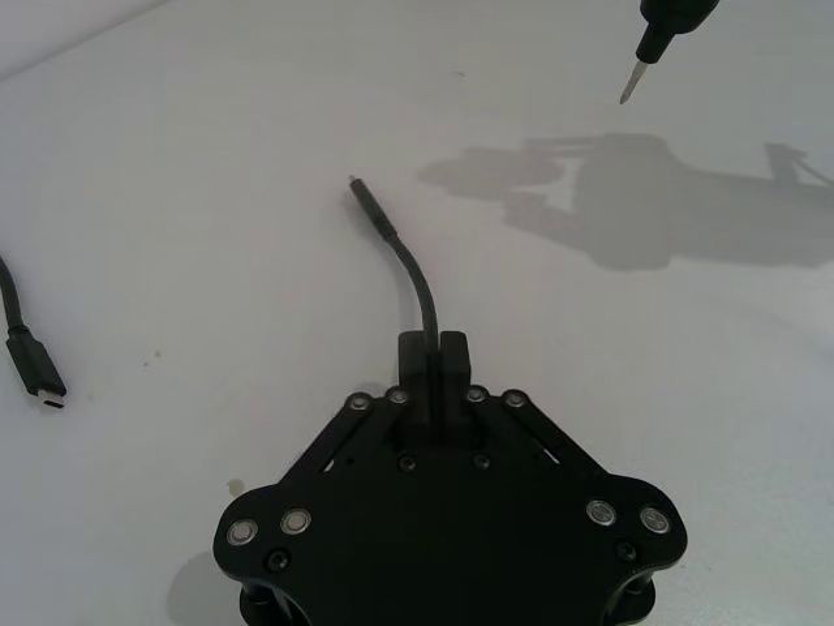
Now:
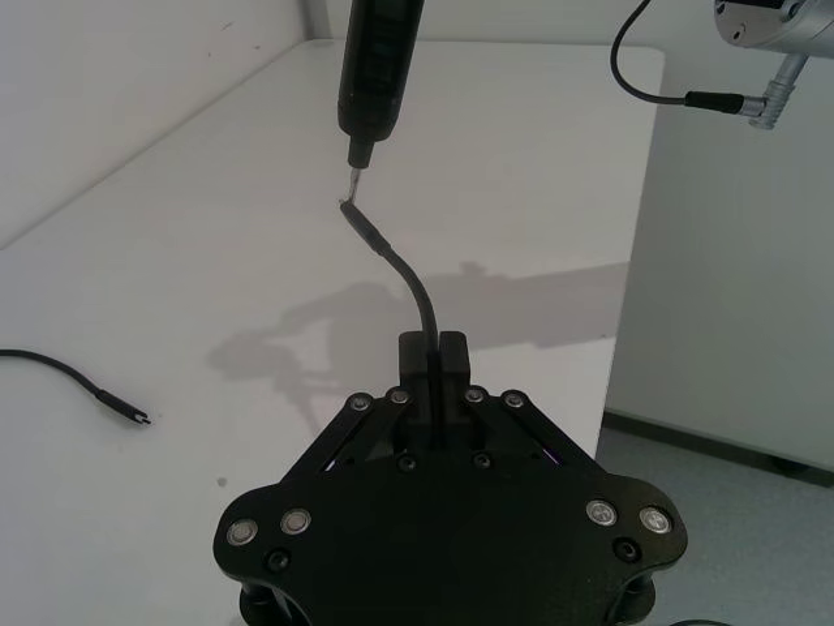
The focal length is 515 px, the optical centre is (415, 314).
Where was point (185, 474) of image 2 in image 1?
[200, 439]
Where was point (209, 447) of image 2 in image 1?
[241, 401]
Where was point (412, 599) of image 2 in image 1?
on the gripper
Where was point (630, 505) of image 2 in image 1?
on the gripper
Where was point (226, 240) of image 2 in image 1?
[300, 104]
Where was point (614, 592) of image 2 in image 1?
on the gripper
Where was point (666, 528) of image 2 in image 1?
on the gripper
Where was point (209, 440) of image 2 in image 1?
[243, 388]
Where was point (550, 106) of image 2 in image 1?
out of view
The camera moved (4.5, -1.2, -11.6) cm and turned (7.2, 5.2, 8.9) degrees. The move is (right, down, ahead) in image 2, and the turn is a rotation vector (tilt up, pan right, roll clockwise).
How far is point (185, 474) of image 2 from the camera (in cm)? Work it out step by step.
In image 1: (200, 439)
Lens distortion: small
With the camera's turn undone = (200, 439) rotated by (-7.2, -5.2, -8.9) degrees = (161, 556)
Shift in y = 556 - 474 = 82 px
Pixels from centre = 556 - 314 = 242 px
Depth = (focal length * move down - pixels from centre * move ahead) / shift = (515 * (-1.2) - 242 * (-11.6)) / 82 = (-618 - (-2807.2)) / 82 = 2189.2 / 82 = 26.7 cm
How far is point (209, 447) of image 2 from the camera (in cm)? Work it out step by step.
In image 1: (241, 401)
Lens distortion: small
With the camera's turn undone = (241, 401) rotated by (-7.2, -5.2, -8.9) degrees = (202, 505)
Shift in y = 505 - 447 = 58 px
Pixels from centre = 505 - 314 = 191 px
Depth = (focal length * move down - pixels from centre * move ahead) / shift = (515 * (-1.2) - 191 * (-11.6)) / 58 = (-618 - (-2215.6)) / 58 = 1597.6 / 58 = 27.5 cm
